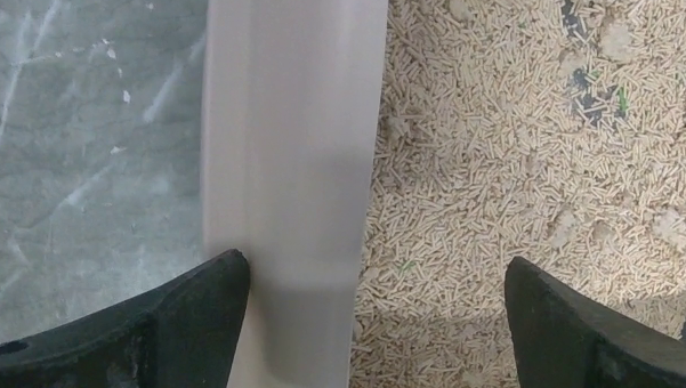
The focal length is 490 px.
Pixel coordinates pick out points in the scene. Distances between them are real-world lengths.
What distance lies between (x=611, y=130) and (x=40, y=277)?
0.256m

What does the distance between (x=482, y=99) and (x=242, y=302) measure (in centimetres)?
12.8

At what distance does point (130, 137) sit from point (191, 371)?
0.118 meters

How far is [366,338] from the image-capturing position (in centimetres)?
22.1

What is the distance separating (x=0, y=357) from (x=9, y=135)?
14.4 cm

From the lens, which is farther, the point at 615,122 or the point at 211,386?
the point at 615,122

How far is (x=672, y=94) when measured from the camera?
22.8 cm

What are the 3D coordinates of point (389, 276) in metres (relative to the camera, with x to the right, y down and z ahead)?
(0.021, 0.036, 0.215)

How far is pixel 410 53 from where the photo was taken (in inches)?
7.58

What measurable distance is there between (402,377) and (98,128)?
6.58 inches

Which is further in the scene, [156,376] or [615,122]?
[615,122]

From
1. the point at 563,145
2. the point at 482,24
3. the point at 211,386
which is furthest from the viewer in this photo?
the point at 563,145

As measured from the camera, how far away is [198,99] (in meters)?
0.201

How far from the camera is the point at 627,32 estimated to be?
0.215 meters

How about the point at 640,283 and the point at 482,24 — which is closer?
the point at 482,24

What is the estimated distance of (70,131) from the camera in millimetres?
195

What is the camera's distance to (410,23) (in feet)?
0.625

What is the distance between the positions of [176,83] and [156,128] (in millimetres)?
19

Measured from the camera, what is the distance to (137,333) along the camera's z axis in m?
0.089

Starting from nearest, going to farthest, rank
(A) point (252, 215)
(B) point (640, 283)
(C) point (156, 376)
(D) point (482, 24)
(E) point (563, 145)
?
(C) point (156, 376) < (A) point (252, 215) < (D) point (482, 24) < (E) point (563, 145) < (B) point (640, 283)

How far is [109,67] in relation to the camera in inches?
7.57

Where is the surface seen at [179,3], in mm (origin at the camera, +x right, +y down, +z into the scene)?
(-60, -71, 192)

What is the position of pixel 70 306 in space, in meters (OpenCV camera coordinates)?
(-0.109, 0.045, 0.209)
